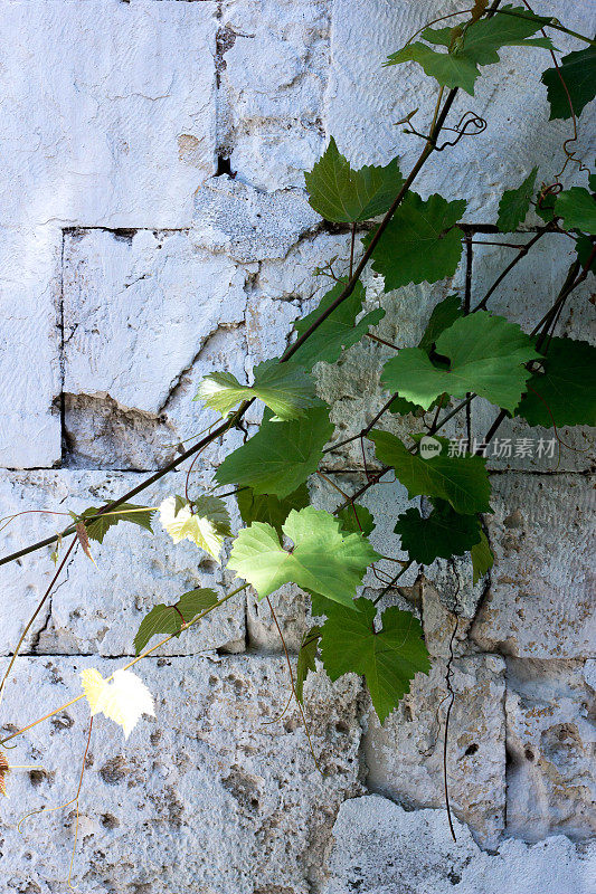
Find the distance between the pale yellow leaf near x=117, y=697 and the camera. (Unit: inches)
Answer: Maybe 33.9 in.
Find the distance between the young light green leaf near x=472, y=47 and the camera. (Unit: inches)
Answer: Maybe 34.5 in.
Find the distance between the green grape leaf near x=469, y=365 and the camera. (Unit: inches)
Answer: Maybe 32.6 in.
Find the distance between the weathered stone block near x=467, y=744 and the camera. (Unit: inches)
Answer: Maybe 43.4 in.
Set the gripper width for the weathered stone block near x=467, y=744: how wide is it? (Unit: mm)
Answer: Roughly 149 mm.
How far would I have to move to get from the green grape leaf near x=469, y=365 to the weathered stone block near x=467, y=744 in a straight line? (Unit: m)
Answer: roughly 0.475 m
